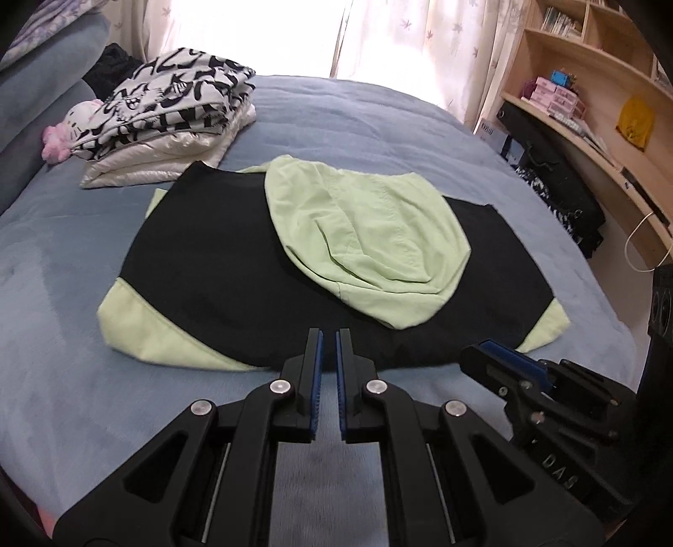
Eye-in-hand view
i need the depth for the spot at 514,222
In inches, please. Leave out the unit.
17.9
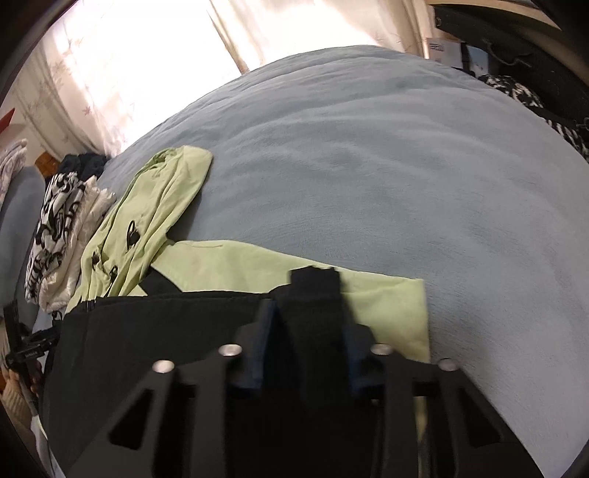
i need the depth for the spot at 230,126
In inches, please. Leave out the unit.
13.2
